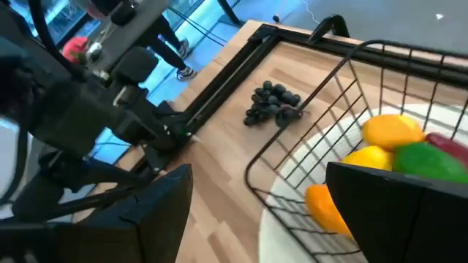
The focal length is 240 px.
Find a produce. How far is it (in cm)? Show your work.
Position in the image: (319, 201)
Endpoints: (311, 185), (335, 231)
Size in the image = √((335 − 311)² + (231 − 185)²) = 52 px
True size ≈ 5.9 cm
Distance = focal length × true size ÷ size in the image = 240 × 5.9 ÷ 52 = 27.2 cm
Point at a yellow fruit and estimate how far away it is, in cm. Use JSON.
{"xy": [392, 131], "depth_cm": 28.6}
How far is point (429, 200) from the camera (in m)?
0.061
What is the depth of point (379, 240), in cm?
7.4
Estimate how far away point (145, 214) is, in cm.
6.2
